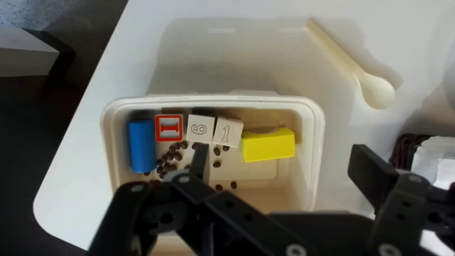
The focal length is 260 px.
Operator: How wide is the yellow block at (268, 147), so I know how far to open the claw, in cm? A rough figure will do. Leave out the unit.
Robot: 3
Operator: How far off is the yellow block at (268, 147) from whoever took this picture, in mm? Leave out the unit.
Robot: 302
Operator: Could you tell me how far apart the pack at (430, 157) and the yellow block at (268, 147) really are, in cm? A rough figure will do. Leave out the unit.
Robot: 16
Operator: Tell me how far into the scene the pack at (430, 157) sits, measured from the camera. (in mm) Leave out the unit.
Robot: 267
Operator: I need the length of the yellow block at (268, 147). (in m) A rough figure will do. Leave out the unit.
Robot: 0.06
